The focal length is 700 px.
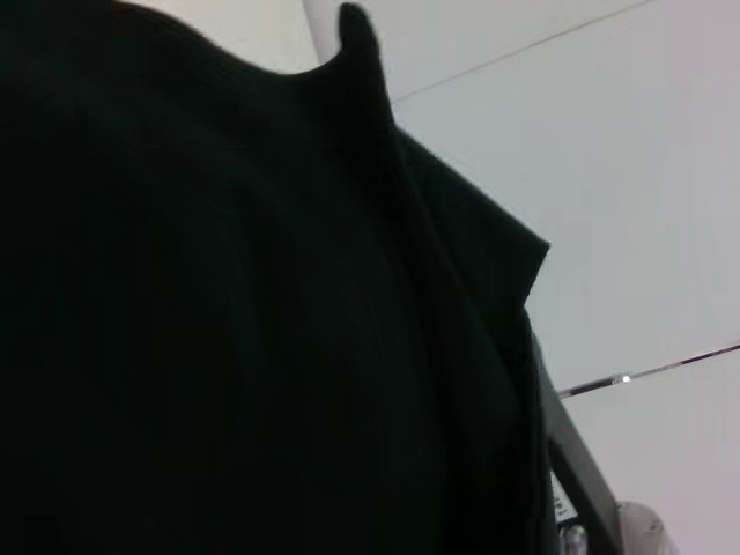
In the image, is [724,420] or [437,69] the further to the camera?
[437,69]

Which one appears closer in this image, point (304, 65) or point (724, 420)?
point (724, 420)

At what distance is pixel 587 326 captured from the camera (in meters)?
0.636

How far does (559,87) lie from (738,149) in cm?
17.1

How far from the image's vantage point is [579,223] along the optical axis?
2.162 feet

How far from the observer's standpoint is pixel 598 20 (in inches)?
27.57

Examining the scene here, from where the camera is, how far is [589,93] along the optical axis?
26.97 inches

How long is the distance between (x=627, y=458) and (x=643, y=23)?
1.346ft

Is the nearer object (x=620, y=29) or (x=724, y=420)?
(x=724, y=420)

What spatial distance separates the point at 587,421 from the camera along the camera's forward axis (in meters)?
0.618

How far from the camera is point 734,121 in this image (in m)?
0.639

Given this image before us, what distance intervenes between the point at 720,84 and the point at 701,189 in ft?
0.336

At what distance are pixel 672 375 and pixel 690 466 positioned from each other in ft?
0.248

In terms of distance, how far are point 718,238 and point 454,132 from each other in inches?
10.40

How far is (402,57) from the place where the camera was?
75.7 centimetres

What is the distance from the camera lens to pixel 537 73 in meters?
0.706

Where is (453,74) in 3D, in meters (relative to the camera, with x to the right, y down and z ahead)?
(0.095, -0.215, 0.734)

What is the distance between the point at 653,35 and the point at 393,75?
0.843 ft

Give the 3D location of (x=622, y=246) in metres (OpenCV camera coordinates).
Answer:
(0.236, -0.032, 0.642)

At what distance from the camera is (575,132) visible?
0.680 metres

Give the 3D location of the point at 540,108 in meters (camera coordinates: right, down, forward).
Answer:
(0.175, -0.171, 0.696)
